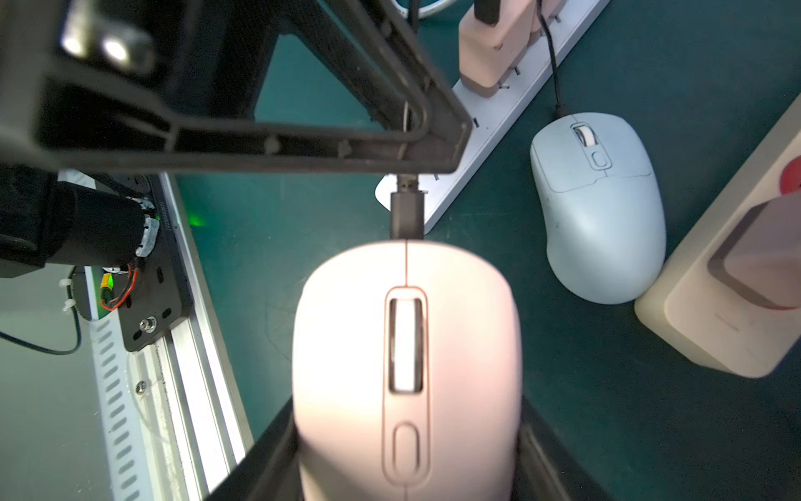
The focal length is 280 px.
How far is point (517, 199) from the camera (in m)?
0.198
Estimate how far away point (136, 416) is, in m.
0.243
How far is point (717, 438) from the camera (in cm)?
14.8
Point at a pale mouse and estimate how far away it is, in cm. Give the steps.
Position in the image: (590, 162)
Edges: (584, 113), (617, 303)
Apparent size = √((617 − 584)² + (303 − 113)²) = 193 px
Real size ≈ 10.9 cm
Distance from the camera = focal length × real size / apparent size = 280 × 10.9 / 193 = 15.8 cm
